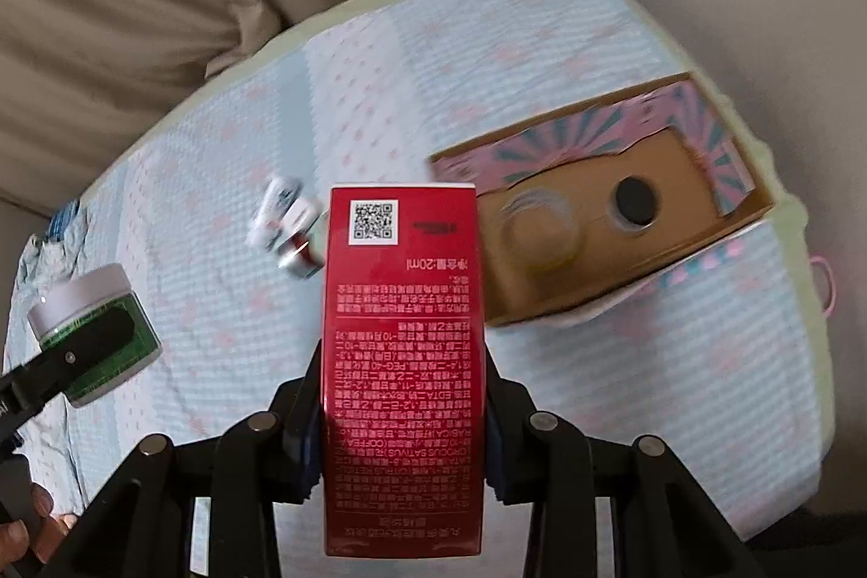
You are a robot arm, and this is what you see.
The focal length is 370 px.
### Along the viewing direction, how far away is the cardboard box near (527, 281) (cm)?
37.3

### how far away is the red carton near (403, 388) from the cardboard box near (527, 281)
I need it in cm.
32.1

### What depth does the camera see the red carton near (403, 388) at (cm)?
8.2

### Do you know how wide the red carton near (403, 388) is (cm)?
3.8

